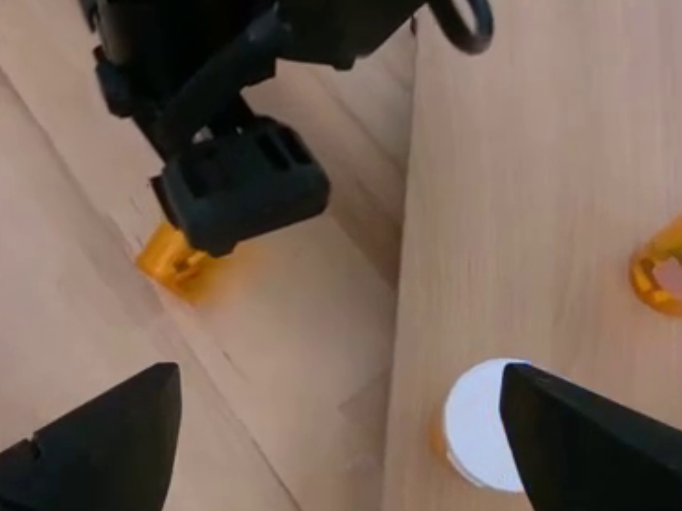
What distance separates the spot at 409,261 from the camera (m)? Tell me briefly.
Approximately 0.296 m.
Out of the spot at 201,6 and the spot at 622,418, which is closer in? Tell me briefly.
Looks like the spot at 622,418.
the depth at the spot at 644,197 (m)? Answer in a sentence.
The camera is 0.306 m from the spot at 644,197.
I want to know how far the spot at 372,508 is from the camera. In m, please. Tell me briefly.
Around 0.300 m.
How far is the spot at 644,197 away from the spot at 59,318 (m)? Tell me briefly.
Roughly 0.322 m in a straight line.
